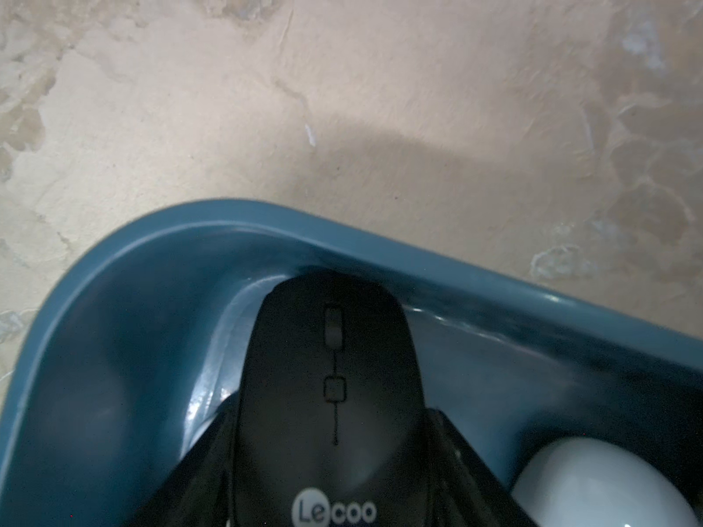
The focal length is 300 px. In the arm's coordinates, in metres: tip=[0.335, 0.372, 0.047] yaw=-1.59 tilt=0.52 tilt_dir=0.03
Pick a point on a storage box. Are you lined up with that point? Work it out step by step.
Storage box: at (98, 319)
Going straight down, the gripper lands at: (333, 429)
Error right in the image: about -0.061 m
Error up in the image: about 0.035 m
Image right, in the arm's axes = (cos(yaw), sin(yaw)) = (cos(-1.59), sin(-1.59)) = (-0.019, -1.000)
Image up, in the arm's axes = (-sin(yaw), cos(yaw)) = (1.000, -0.019)
Move = error right * image right + error up * image up = -0.061 * (-0.019, -1.000) + 0.035 * (1.000, -0.019) = (0.036, 0.060) m
New position = tip + move = (0.335, 0.372) + (0.036, 0.060) = (0.371, 0.432) m
Distance to move = sqrt(0.036^2 + 0.060^2) = 0.070 m
Lined up (within 0.02 m)? 0.070 >= 0.02, so no
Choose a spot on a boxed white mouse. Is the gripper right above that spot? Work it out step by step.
Boxed white mouse: at (591, 479)
Going straight down, the gripper lands at: (333, 429)
Error right in the image: about 0.087 m
Error up in the image: about -0.018 m
Image right, in the arm's axes = (cos(yaw), sin(yaw)) = (cos(-1.59), sin(-1.59)) = (-0.019, -1.000)
Image up, in the arm's axes = (-sin(yaw), cos(yaw)) = (1.000, -0.019)
Move = error right * image right + error up * image up = 0.087 * (-0.019, -1.000) + (-0.018) * (1.000, -0.019) = (-0.020, -0.087) m
New position = tip + move = (0.335, 0.372) + (-0.020, -0.087) = (0.315, 0.285) m
Distance to move = sqrt((-0.020)^2 + (-0.087)^2) = 0.089 m
Lined up (within 0.02 m)? 0.089 >= 0.02, so no
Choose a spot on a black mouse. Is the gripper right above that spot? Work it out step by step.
Black mouse: at (326, 348)
Going straight down, the gripper lands at: (333, 429)
Error right in the image: about -0.002 m
Error up in the image: about 0.027 m
Image right, in the arm's axes = (cos(yaw), sin(yaw)) = (cos(-1.59), sin(-1.59)) = (-0.019, -1.000)
Image up, in the arm's axes = (-sin(yaw), cos(yaw)) = (1.000, -0.019)
Move = error right * image right + error up * image up = -0.002 * (-0.019, -1.000) + 0.027 * (1.000, -0.019) = (0.027, 0.001) m
New position = tip + move = (0.335, 0.372) + (0.027, 0.001) = (0.362, 0.373) m
Distance to move = sqrt(0.027^2 + 0.001^2) = 0.027 m
Lined up (within 0.02 m)? 0.027 >= 0.02, so no
